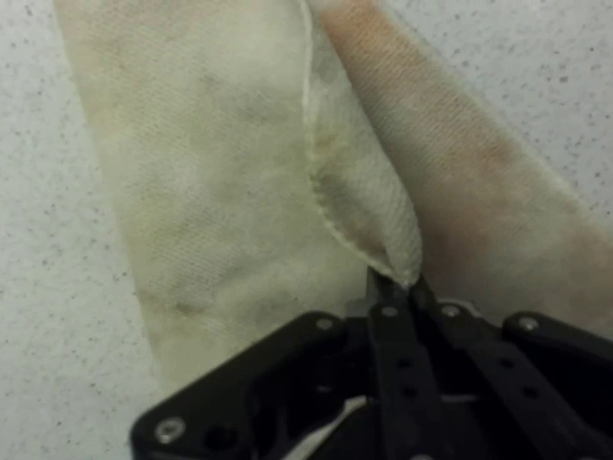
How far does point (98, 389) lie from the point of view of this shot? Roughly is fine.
The depth is 9 in.
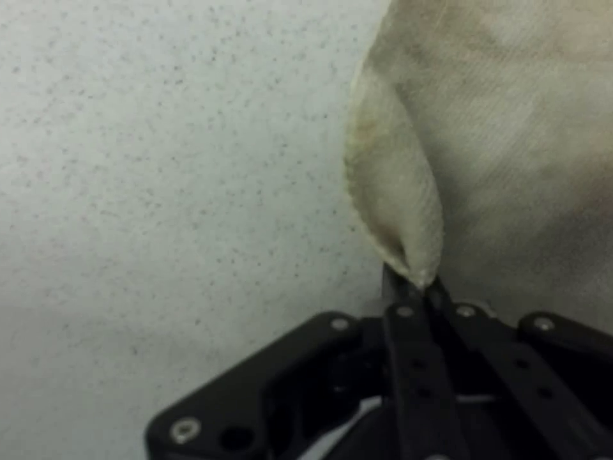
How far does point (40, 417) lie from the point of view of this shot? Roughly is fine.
The depth is 11 in.
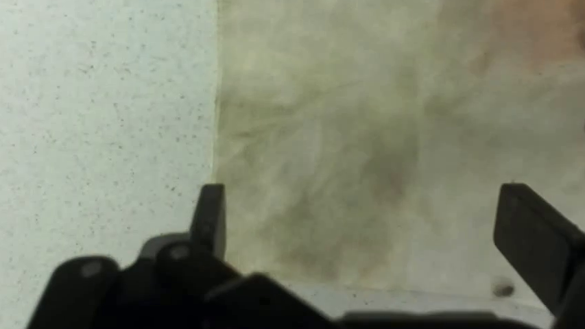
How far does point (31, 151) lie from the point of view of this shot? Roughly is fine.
The depth is 13 in.
